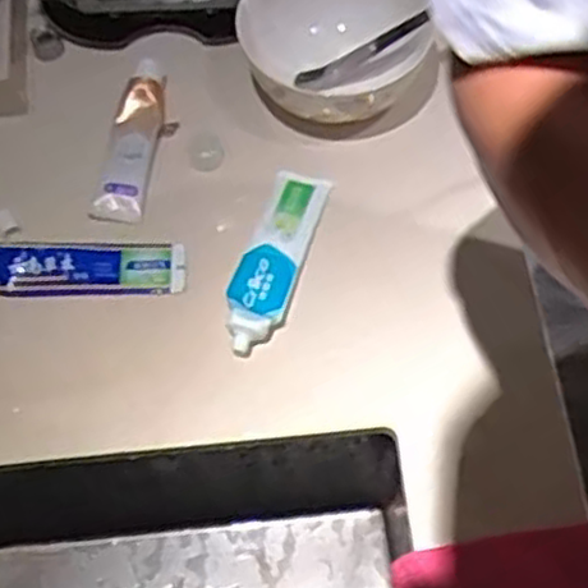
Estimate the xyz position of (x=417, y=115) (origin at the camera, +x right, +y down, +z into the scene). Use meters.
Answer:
(0.103, -0.148, 0.746)

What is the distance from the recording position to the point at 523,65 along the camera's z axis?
332 mm

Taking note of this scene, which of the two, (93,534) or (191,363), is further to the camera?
(93,534)

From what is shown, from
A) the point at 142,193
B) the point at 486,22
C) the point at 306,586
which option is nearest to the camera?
the point at 486,22

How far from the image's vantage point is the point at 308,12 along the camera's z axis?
0.74 metres

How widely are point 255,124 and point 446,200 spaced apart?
17.9cm

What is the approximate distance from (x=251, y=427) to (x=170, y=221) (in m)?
0.19

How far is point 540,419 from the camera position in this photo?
0.63 metres

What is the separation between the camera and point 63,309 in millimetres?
681

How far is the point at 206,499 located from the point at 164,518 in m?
0.06

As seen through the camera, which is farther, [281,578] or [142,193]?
[281,578]

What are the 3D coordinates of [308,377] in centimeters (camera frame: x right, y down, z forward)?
(1.1, 6.1, 63.9)

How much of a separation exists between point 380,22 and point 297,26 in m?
0.07

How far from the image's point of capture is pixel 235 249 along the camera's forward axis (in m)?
0.70

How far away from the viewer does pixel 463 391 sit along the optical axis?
61.9 centimetres

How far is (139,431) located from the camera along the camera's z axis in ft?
2.04

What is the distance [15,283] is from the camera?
0.68 m

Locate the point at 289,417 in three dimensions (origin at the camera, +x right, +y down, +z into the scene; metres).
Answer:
(-0.003, 0.088, 0.623)

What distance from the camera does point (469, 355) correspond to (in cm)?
63.6

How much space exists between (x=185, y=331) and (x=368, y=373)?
0.14 m

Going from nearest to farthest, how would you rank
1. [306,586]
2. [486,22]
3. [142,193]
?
1. [486,22]
2. [142,193]
3. [306,586]

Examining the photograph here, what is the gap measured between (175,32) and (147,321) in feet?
0.93
